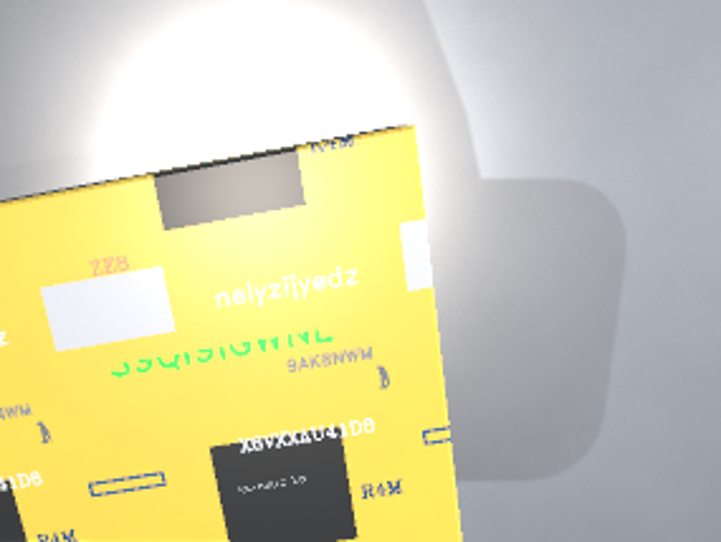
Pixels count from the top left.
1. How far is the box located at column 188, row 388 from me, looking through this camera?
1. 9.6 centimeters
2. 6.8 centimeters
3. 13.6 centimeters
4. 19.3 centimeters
4
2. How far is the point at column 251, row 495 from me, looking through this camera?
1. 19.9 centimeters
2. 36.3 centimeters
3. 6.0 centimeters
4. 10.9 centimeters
1
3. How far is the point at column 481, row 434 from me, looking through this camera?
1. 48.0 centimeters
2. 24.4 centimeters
2
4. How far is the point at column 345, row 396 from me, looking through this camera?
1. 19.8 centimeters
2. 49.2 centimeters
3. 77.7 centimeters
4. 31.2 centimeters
1
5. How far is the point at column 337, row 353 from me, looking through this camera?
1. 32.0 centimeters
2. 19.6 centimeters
2
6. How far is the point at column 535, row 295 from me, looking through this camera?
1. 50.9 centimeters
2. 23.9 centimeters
2
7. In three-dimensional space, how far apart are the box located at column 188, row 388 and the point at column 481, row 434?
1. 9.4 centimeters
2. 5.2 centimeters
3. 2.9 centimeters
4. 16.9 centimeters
1
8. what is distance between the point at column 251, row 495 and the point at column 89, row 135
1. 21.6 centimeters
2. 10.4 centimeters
2
